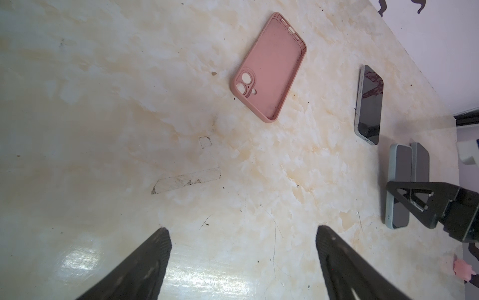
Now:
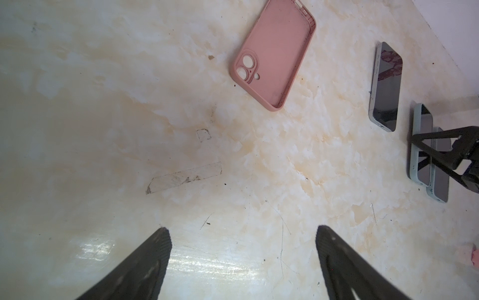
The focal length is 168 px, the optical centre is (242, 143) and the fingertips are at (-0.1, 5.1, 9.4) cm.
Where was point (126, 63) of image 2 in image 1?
[139, 76]
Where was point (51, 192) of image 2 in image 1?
[64, 190]
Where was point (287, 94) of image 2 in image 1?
[280, 108]
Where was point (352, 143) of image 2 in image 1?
[339, 154]
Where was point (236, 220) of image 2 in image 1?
[232, 222]
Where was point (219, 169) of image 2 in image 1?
[218, 173]
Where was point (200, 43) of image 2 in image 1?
[205, 60]
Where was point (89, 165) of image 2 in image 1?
[101, 166]
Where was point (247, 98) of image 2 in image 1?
[245, 110]
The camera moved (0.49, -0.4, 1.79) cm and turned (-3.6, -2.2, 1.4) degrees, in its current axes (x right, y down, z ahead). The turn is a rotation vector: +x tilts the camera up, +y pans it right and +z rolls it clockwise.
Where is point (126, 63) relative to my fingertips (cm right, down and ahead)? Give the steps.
Same point in image 1: (139, 76)
Lens distortion: small
Without the rotation = (139, 76) rotated by (3.6, 2.2, -1.4) degrees = (143, 68)
Shift in x = 143 - 126 = 17 px
Pixels from centre = 143 - 242 = -99 px
Depth = (focal length * move right - pixels from centre * move ahead) / shift = (168 * 0.49 - (-99) * 1.79) / 17 = (82.32 - (-177.21)) / 17 = 259.53 / 17 = 15.3 cm
Right of the camera ~ -10.7 cm
Down from the camera ~ -6.8 cm
Offset = (right, down, depth) - fingertips = (-10.7, -6.8, 15.3) - (-0.1, 5.1, 9.4) = (-10.6, -11.9, 5.9) cm
Between the fingers? no
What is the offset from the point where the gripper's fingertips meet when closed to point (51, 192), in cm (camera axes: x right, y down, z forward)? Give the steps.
Same point in image 1: (64, 190)
Lens distortion: small
Without the rotation = (64, 190) rotated by (3.6, 2.2, -1.4) degrees = (81, 181)
Shift in x = 81 - 51 = 30 px
Pixels from centre = 81 - 242 = -161 px
Depth = (focal length * move right - pixels from centre * move ahead) / shift = (168 * 0.49 - (-161) * 1.79) / 30 = (82.32 - (-288.19)) / 30 = 370.51 / 30 = 12.4 cm
Right of the camera ~ -14.2 cm
Down from the camera ~ 3.4 cm
Offset = (right, down, depth) - fingertips = (-14.2, 3.4, 12.4) - (-0.1, 5.1, 9.4) = (-14.1, -1.7, 3.0) cm
Between the fingers? no
